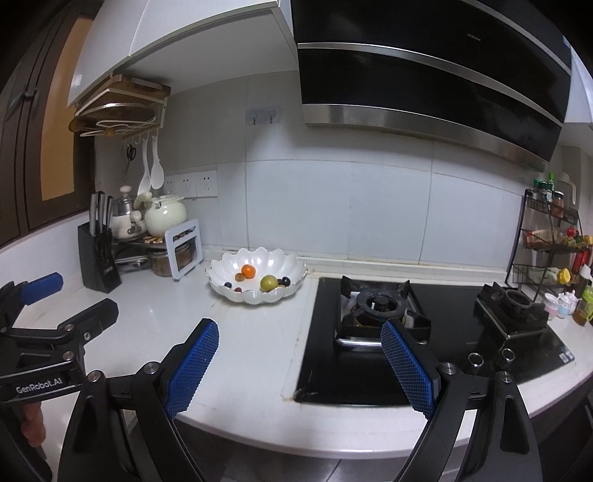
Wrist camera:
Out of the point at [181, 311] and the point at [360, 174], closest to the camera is the point at [181, 311].
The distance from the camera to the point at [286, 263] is 71.9 cm.
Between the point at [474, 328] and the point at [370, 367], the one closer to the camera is the point at [370, 367].
